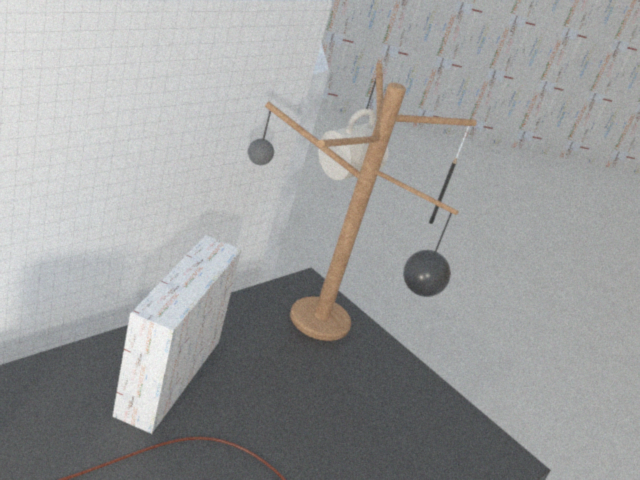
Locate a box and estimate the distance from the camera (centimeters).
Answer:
(174, 332), 93.0 centimeters

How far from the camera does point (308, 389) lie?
45.51 inches

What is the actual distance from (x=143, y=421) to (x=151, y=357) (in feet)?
0.348

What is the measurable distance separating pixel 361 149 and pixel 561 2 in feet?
9.476

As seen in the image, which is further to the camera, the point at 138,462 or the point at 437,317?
the point at 437,317

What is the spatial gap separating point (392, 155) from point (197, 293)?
2750mm

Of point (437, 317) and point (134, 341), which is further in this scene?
point (437, 317)

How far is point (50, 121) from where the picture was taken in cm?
104.5

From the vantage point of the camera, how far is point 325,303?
1265 mm

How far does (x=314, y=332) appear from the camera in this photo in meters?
1.252

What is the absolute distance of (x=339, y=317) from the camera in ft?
4.262

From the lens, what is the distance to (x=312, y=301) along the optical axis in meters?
1.317

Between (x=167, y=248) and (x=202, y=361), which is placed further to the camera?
(x=167, y=248)

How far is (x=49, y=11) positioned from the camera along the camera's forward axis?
958 mm

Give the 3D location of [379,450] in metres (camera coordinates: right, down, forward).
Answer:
(0.082, 0.290, 1.090)

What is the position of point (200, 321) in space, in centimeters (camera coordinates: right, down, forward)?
(-15.6, 10.6, 103.2)

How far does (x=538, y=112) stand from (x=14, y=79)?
11.286 ft

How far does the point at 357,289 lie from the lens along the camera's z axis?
266.3 centimetres
